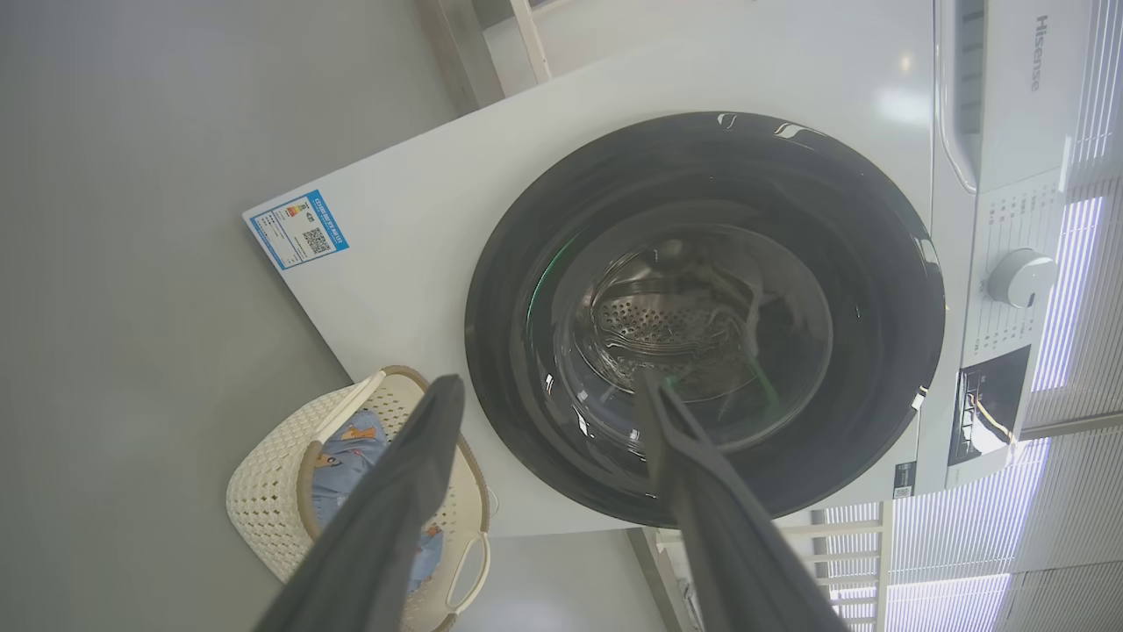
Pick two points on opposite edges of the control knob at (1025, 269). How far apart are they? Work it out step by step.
True span ≈ 5.5 cm
Opposite edges: (1013, 307), (1032, 250)
Span in the image = sqrt((1032 - 1013)^2 + (307 - 250)^2) = 60 px
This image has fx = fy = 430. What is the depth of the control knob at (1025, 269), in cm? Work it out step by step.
Depth = focal length * true span / span in the image = 430 * 5.5 / 60 = 39.4 cm
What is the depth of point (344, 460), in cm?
49.3
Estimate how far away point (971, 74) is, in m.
0.33
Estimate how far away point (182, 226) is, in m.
0.44
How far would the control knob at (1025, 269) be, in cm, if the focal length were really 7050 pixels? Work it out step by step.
Depth = focal length * true span / span in the image = 7050 * 5.5 / 60 = 646.2 cm
